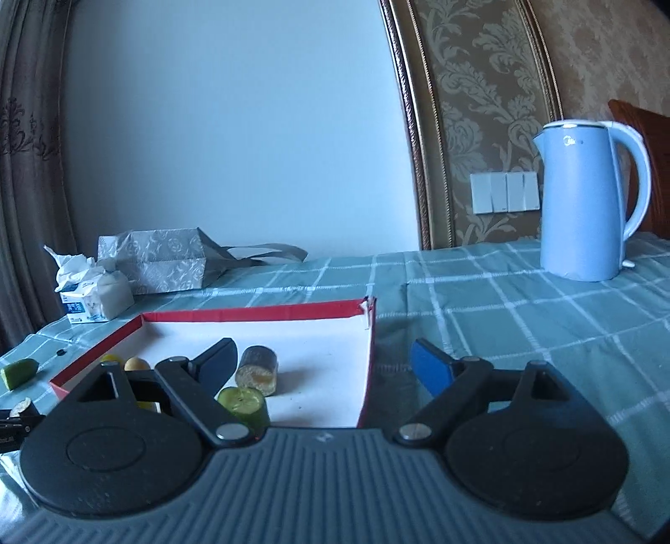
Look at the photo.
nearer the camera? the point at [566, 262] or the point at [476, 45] The point at [566, 262].
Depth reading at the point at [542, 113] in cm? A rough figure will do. 53 centimetres.
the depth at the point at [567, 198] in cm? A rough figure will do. 34 centimetres.
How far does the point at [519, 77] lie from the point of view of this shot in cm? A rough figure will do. 52 centimetres.
